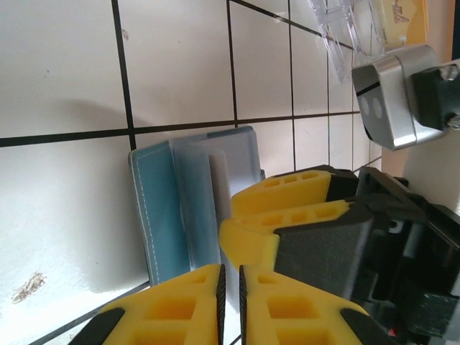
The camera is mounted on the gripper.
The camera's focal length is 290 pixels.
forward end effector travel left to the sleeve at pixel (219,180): 0.07m
